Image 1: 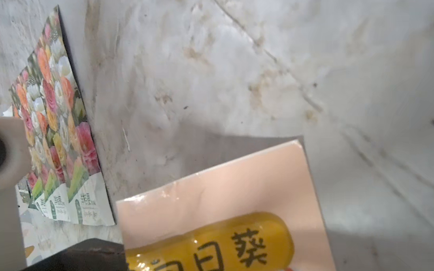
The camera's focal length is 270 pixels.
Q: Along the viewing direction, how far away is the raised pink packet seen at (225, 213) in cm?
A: About 9.6 cm from the camera.
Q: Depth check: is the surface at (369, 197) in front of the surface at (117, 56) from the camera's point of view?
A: Yes.
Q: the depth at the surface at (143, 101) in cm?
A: The depth is 16.1 cm.
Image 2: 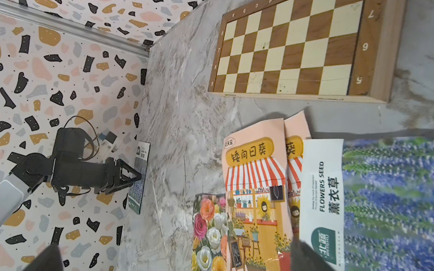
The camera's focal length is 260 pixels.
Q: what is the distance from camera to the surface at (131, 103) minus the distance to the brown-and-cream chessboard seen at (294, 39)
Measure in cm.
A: 57.6 cm, approximately.
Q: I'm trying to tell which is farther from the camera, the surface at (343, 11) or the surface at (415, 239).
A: The surface at (343, 11) is more distant.
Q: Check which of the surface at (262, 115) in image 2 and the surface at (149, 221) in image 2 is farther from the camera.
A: The surface at (149, 221) in image 2, by depth.
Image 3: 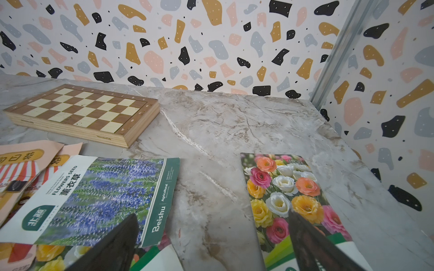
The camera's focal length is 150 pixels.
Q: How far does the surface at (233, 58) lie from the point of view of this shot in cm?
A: Close to 43.8 cm.
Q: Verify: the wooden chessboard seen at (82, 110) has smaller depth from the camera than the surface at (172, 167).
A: No.
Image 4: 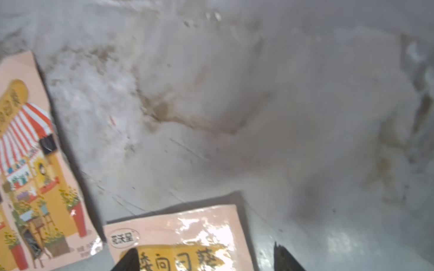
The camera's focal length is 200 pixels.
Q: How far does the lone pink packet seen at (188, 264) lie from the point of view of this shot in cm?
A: 13.1 cm from the camera.
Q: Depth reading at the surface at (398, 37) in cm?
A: Looks like 9.4 cm.
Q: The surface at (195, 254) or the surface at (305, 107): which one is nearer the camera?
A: The surface at (305, 107) is the nearer one.
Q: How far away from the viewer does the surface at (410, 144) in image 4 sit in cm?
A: It's 9.4 cm away.
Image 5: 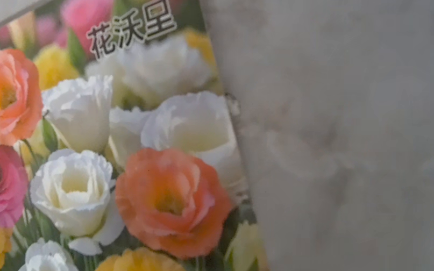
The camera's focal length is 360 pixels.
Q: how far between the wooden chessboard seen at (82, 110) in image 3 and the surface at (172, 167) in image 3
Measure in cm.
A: It's about 21.4 cm.
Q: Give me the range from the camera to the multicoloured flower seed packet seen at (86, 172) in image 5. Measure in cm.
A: Estimated at 10.6 cm.
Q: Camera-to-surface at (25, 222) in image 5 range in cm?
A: About 11.6 cm.
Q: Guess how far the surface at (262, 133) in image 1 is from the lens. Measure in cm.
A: Approximately 9.6 cm.
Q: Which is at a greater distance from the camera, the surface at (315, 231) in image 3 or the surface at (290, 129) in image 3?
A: The surface at (290, 129) in image 3 lies farther out.
